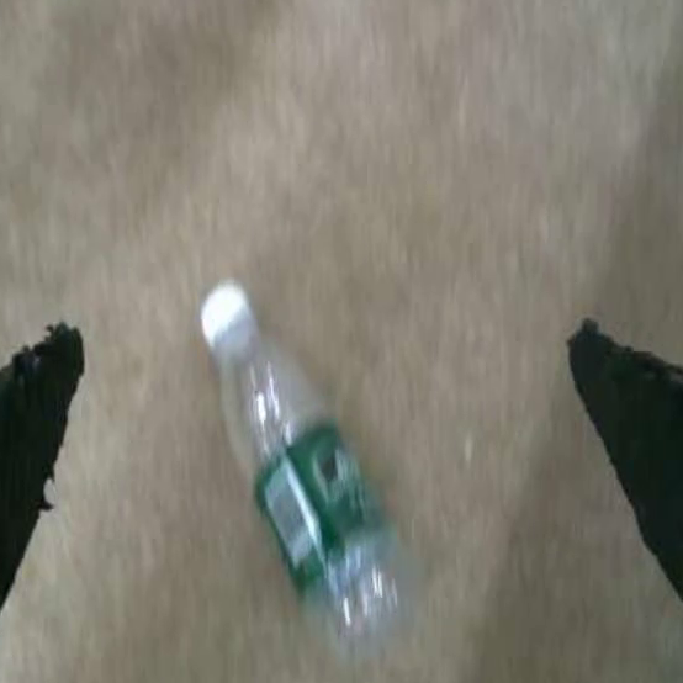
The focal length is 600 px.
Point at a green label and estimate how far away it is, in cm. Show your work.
Pixel: (317, 503)
Edges: (271, 527), (363, 481)
Apparent size = √((363 − 271)² + (527 − 481)²) = 103 px
Physical size ≈ 5.3 cm
Depth = focal length × physical size ÷ apparent size = 600 × 5.3 ÷ 103 = 30.9 cm
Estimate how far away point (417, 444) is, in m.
0.380
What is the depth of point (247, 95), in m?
0.470
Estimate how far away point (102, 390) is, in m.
0.405
